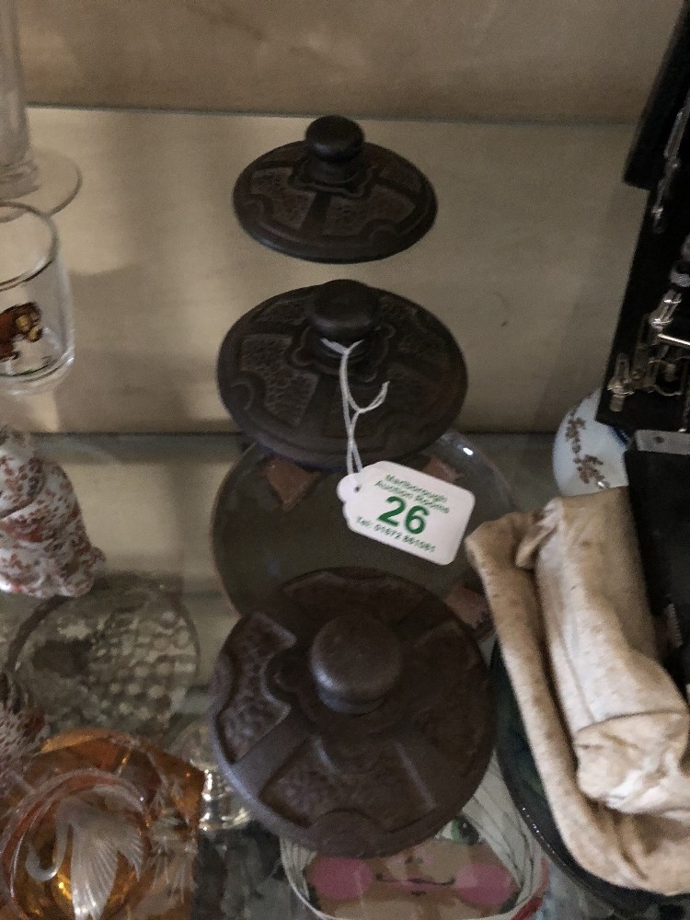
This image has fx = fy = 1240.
Depth-wise, the auction tag at (407, 510) or the white porcelain object at (588, 451): which comes first? Answer in a sentence.
The closer one is the auction tag.
Determine the length of the auction tag at (407, 510). Answer in a sentence.
I make the auction tag at (407, 510) about 4.9 cm.
is the brown cast iron lid at (353, 712) over 5 cm wide
Yes or no?
Yes
Before I do anything, I need to know how wide the white porcelain object at (588, 451) is. Tell me briefly.
Somewhere near 4.3 cm.
How far away from the viewer does the brown cast iron lid at (353, 712) sit? Tell me briefly.
40.6 cm or so.
